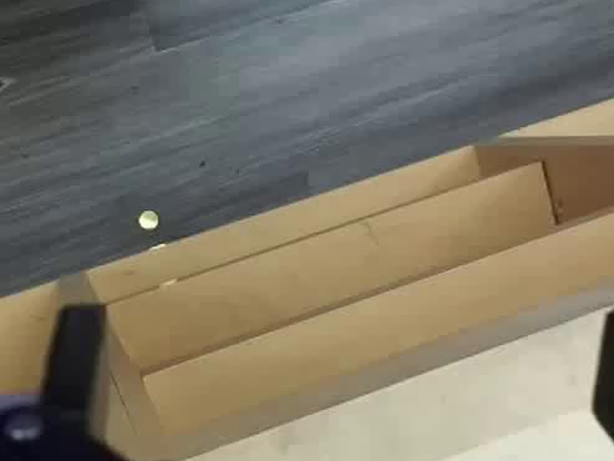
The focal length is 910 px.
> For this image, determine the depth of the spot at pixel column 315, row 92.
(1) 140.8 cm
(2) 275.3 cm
1
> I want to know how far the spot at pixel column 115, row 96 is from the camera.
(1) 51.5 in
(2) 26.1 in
1
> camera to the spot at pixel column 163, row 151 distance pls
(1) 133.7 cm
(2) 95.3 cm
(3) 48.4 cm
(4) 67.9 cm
1
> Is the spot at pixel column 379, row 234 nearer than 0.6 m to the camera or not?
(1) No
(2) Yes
1
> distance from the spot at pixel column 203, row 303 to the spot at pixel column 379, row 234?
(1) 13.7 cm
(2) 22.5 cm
2
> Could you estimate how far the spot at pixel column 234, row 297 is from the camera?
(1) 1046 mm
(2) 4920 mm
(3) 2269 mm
1
